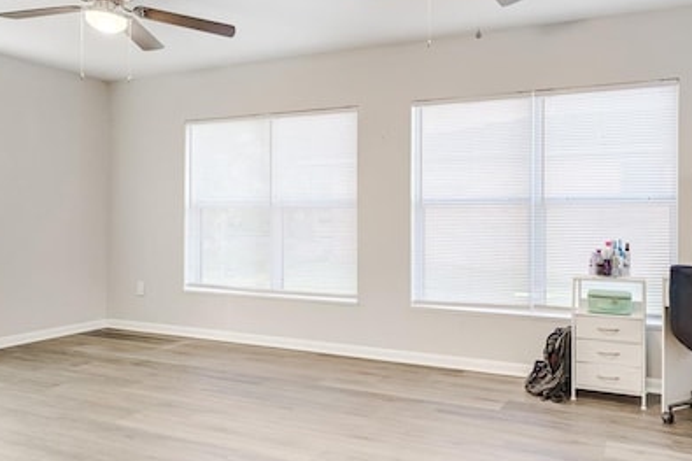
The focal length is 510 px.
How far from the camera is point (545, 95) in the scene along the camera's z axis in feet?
12.2

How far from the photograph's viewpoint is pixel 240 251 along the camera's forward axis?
5.33 metres

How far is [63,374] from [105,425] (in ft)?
4.38

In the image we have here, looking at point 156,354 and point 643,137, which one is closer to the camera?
point 643,137

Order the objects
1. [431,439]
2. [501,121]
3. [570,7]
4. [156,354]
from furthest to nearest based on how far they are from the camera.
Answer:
1. [156,354]
2. [501,121]
3. [570,7]
4. [431,439]

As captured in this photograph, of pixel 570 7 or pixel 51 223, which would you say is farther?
pixel 51 223

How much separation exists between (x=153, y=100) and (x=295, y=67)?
70.5 inches

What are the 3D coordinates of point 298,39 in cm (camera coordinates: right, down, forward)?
(-36, -158, 430)

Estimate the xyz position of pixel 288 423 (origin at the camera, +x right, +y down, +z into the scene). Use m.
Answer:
(-0.32, 1.13, 3.13)

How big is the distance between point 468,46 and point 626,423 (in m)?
2.93

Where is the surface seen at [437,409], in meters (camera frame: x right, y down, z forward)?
(0.59, 1.13, 3.23)

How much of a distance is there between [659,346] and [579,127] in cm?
167

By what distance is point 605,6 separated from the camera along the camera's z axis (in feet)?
10.7

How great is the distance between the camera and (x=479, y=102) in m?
3.99

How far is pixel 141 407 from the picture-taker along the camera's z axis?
3.54 m

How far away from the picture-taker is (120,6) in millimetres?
3259

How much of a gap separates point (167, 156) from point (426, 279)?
3102 mm

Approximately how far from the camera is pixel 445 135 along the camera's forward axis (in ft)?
13.6

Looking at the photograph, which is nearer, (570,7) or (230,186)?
(570,7)

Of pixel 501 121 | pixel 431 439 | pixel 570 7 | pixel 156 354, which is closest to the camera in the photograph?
pixel 431 439

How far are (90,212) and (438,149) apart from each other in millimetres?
3882

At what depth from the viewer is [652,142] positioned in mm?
3360

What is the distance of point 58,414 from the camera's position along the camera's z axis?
3484 millimetres
